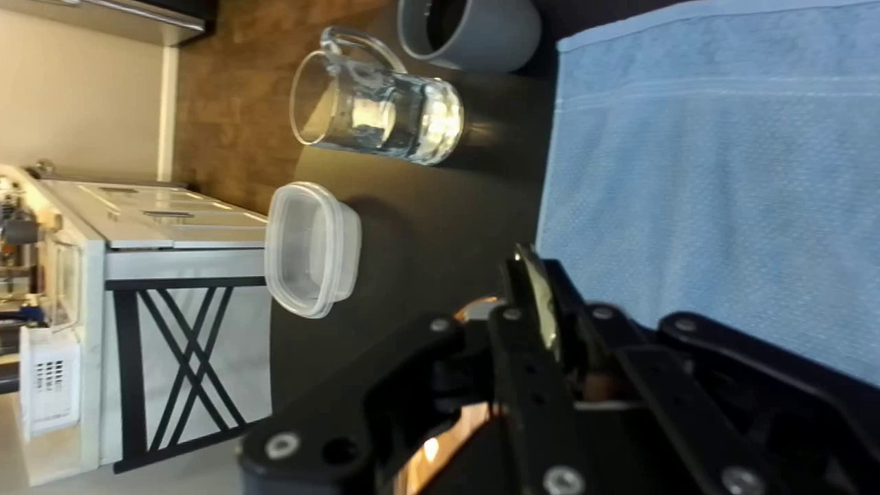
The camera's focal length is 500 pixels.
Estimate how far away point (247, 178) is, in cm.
286.8
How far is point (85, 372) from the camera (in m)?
1.307
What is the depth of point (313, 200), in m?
0.694
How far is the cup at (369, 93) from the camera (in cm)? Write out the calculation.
Actual size ~ 17.2 cm
Edges: (293, 81), (462, 109)
Size in pixels = sqrt((462 - 293)**2 + (109 - 81)**2) = 171 px
Depth = focal length * actual size / size in pixels = 500 * 17.2 / 171 = 50.3 cm
